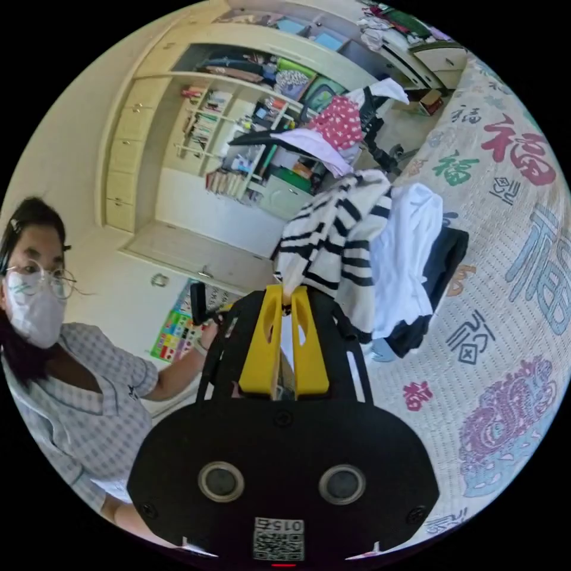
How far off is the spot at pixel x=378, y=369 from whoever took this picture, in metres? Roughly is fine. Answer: 0.20 metres.
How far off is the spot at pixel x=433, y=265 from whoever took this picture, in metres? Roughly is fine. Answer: 0.18 metres.
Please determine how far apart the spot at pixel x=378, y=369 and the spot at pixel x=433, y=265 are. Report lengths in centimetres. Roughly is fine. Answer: 17 centimetres.
